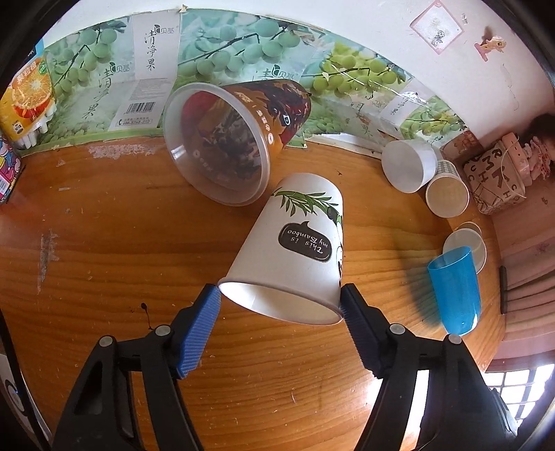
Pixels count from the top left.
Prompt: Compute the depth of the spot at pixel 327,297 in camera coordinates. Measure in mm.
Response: 95

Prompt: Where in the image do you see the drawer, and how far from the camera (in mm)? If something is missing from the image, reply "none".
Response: none

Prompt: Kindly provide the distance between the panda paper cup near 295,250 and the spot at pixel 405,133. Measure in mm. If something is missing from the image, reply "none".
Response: 367

